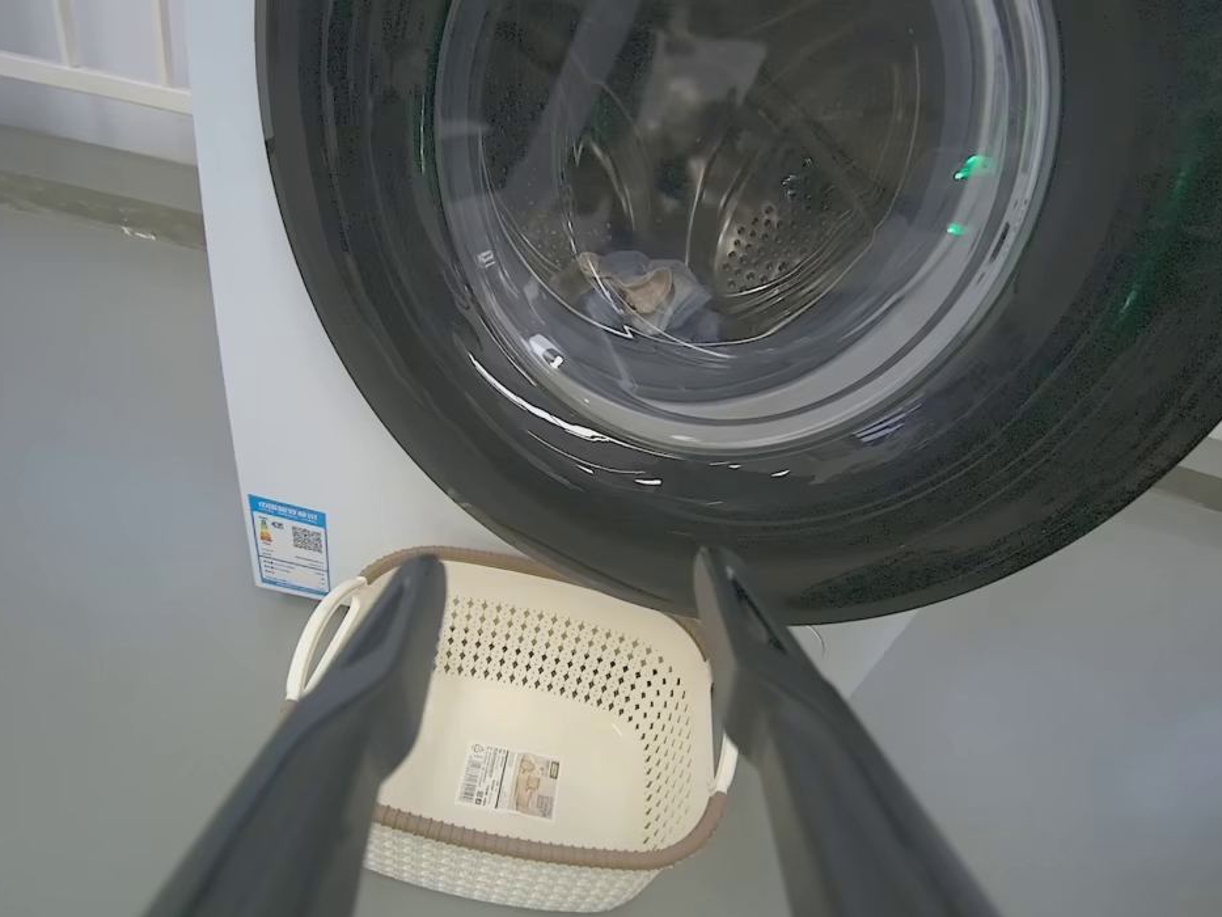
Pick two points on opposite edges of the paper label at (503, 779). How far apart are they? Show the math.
True size ≈ 7.3 cm
Endpoints: (464, 772), (556, 789)
Apparent size = √((556 - 464)² + (789 - 772)²) = 94 px
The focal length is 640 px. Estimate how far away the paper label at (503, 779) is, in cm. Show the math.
Depth = focal length · true size / apparent size = 640 · 7.3 / 94 = 49.7 cm
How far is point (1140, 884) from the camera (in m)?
0.530
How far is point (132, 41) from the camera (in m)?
0.878
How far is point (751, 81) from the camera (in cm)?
34.0
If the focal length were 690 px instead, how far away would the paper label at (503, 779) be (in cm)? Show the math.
Depth = focal length · true size / apparent size = 690 · 7.3 / 94 = 53.6 cm
